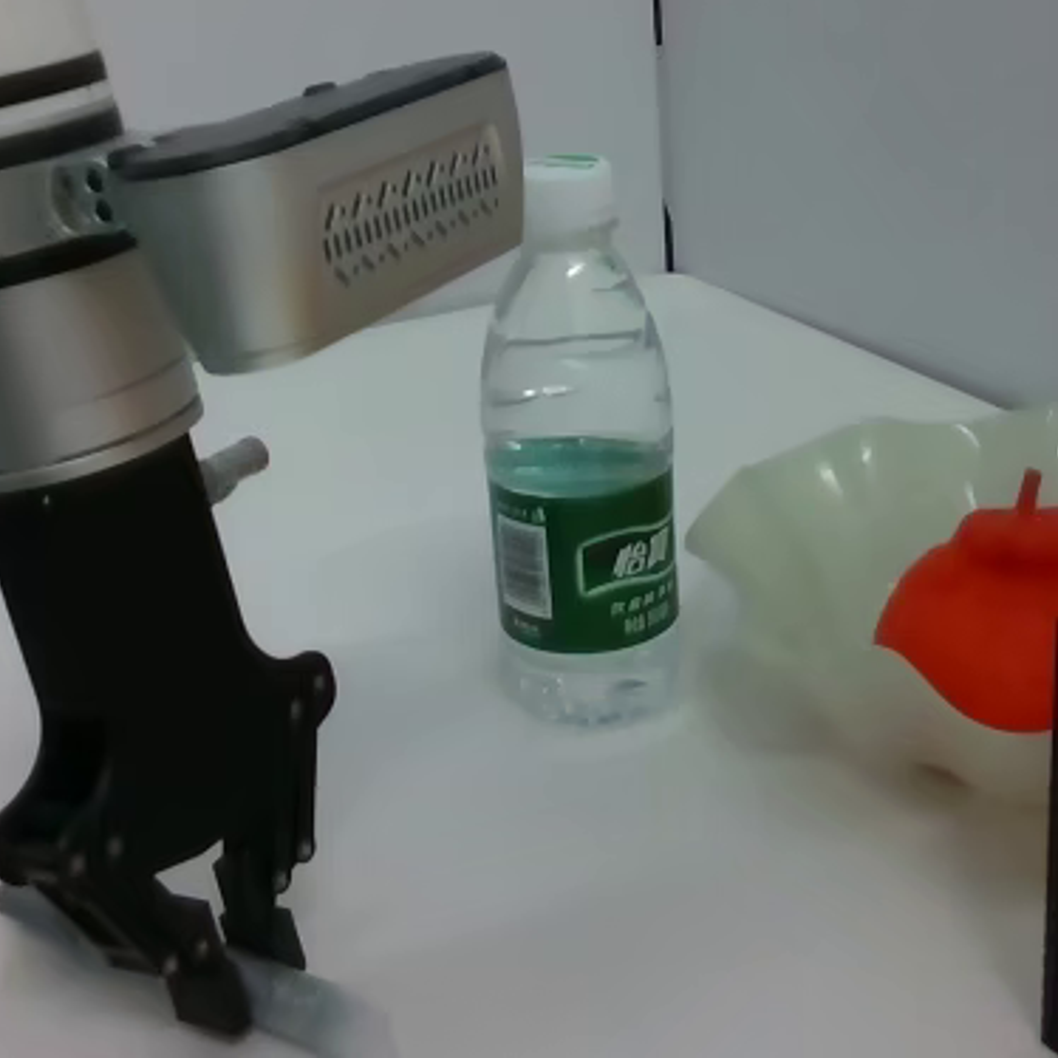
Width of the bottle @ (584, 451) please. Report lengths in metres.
0.058
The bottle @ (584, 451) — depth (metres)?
0.516
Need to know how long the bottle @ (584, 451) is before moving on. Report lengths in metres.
0.178
